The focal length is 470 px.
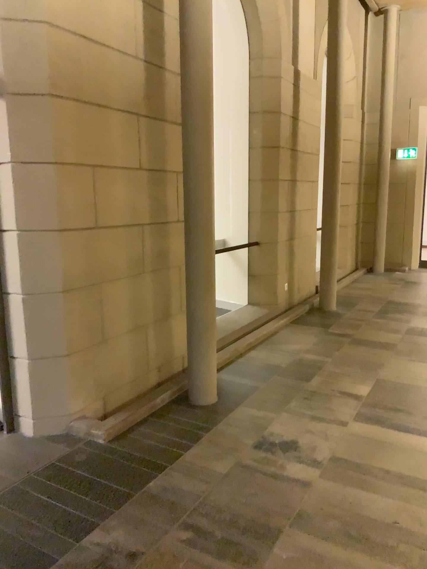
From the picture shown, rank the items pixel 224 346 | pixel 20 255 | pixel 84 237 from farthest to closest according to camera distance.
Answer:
pixel 224 346 > pixel 84 237 > pixel 20 255

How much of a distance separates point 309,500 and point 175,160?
2.53m

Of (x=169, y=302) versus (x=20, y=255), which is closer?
(x=20, y=255)

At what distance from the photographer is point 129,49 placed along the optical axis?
130 inches

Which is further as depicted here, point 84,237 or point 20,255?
point 84,237

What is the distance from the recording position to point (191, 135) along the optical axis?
3.15 meters

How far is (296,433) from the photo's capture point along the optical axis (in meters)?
3.03

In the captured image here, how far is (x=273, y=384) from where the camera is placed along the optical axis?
3809mm

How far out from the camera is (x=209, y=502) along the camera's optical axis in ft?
7.72

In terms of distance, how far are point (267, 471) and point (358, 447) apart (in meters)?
0.63

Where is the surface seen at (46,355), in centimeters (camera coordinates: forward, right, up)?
(299, -105, -49)

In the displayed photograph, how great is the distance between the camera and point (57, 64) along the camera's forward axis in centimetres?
280

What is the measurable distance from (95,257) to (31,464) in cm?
132

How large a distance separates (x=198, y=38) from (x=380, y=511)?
289 cm

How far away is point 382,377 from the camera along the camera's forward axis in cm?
391

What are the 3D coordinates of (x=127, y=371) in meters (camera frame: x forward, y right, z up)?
(3.58, -0.65, -0.70)

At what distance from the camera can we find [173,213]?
12.3ft

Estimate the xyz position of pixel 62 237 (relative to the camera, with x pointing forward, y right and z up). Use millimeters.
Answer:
(2941, -931, 250)

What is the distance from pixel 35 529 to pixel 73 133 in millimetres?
2184

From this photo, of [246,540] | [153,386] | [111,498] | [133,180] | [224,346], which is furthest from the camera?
[224,346]

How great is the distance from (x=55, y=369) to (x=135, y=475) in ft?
2.92

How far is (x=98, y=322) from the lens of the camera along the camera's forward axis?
10.7 ft

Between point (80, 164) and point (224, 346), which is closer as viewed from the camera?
point (80, 164)
